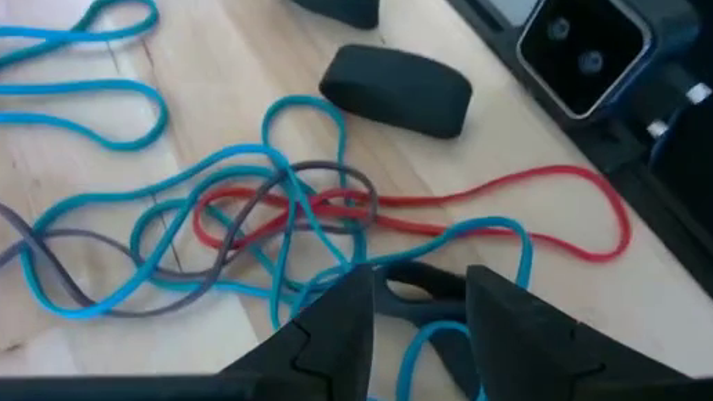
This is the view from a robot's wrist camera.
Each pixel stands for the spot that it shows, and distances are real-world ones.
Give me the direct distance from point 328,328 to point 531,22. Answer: 151mm
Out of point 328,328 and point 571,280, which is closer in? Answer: Point 328,328
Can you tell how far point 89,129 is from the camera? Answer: 162mm
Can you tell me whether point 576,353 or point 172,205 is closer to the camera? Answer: Point 576,353
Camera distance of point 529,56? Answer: 176mm
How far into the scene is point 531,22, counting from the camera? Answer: 170mm
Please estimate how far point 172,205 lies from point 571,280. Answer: 136mm
